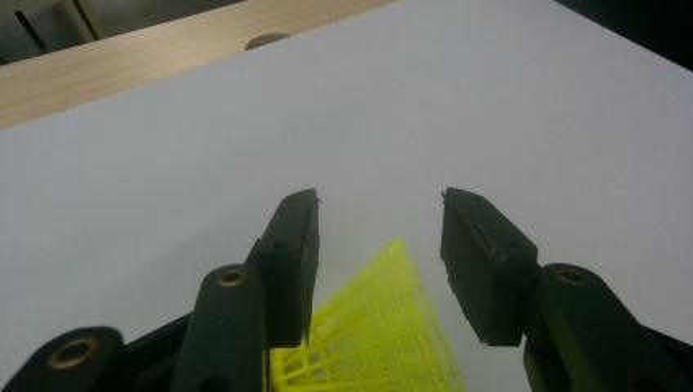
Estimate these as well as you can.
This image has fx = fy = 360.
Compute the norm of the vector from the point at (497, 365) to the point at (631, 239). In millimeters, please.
About 108 mm.

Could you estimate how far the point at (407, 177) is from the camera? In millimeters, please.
About 202 mm.

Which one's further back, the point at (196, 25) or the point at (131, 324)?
The point at (196, 25).

